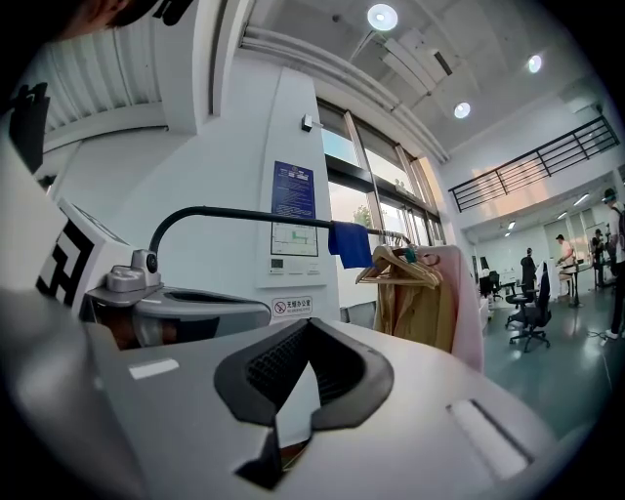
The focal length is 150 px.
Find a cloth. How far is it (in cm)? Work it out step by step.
Location: (351, 244)
Edge pixels: (350, 223), (350, 268)
Apparent size = 268 − 223 = 45 px
True size ≈ 15.6 cm
Distance = focal length × true size / apparent size = 150 × 15.6 / 45 = 52.0 cm
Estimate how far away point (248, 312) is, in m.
0.112
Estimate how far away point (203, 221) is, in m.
0.696
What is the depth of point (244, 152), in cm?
88.4
